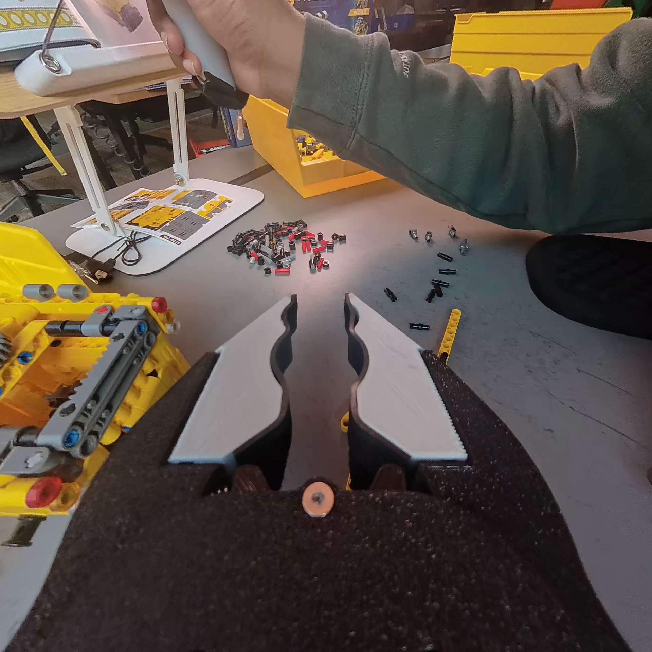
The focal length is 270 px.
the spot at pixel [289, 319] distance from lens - 11 centimetres.
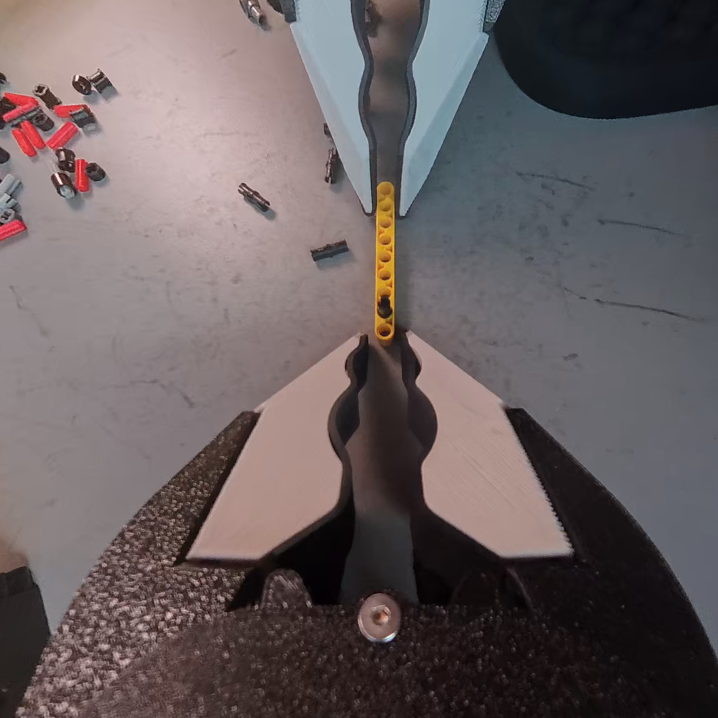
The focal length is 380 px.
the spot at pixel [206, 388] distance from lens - 16 centimetres.
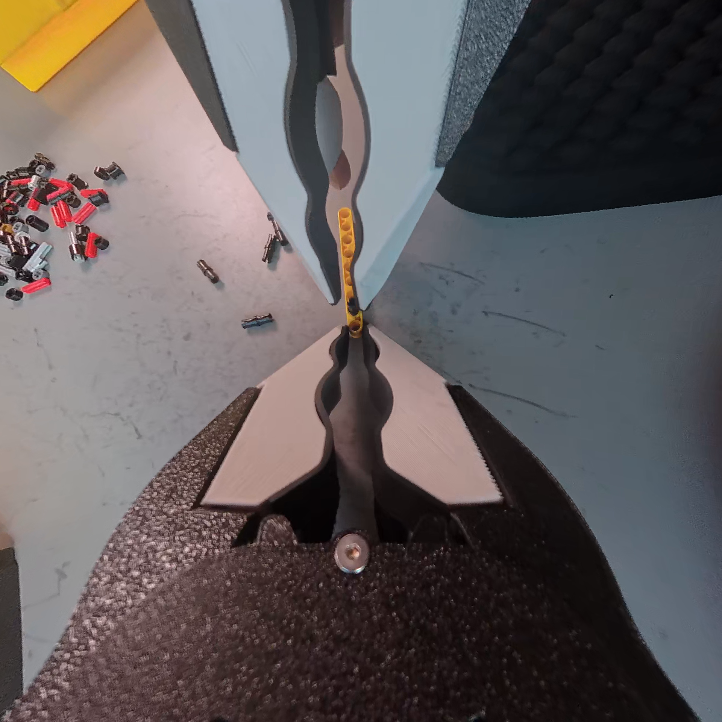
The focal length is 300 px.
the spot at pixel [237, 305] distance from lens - 17 centimetres.
